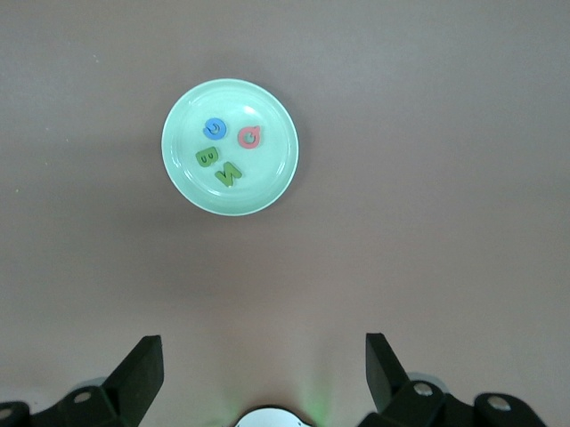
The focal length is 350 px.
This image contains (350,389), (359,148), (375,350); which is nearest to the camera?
(375,350)

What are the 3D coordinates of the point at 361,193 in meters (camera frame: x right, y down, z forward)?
(0.119, -0.034, 0.553)

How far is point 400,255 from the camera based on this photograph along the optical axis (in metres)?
0.589

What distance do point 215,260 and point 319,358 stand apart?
0.278m

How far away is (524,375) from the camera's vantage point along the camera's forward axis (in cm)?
68.1

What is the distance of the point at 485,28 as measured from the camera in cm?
47.8

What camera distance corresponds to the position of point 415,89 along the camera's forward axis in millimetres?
502

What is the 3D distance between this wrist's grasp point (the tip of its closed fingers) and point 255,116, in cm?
40.3

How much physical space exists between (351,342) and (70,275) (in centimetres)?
51.6

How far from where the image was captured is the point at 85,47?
47.6 centimetres

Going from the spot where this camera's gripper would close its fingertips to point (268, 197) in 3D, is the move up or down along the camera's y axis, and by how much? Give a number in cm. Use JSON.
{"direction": "up", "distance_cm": 8.6}

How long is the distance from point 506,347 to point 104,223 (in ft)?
2.514

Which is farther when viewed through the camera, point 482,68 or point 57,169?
point 57,169

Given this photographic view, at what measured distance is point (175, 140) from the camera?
1.655 ft

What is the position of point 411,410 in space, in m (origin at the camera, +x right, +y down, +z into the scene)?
(0.034, 0.054, 0.094)

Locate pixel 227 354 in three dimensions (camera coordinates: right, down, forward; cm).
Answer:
(-11.3, 26.5, 65.0)

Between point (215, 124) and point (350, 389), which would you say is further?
point (350, 389)

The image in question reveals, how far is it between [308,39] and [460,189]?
1.085 feet

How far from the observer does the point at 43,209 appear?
0.551 m

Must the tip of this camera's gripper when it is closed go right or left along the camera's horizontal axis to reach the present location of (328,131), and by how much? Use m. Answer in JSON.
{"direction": "right", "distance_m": 0.073}

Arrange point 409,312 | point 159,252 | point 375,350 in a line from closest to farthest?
point 375,350, point 159,252, point 409,312

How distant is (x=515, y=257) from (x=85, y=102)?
2.425ft

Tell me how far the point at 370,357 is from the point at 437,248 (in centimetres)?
50.0

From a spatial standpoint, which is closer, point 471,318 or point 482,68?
point 482,68

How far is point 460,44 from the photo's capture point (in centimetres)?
48.4

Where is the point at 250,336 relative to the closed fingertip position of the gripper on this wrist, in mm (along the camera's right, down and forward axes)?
(-57, 166, 474)

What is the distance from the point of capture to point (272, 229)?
22.44 inches
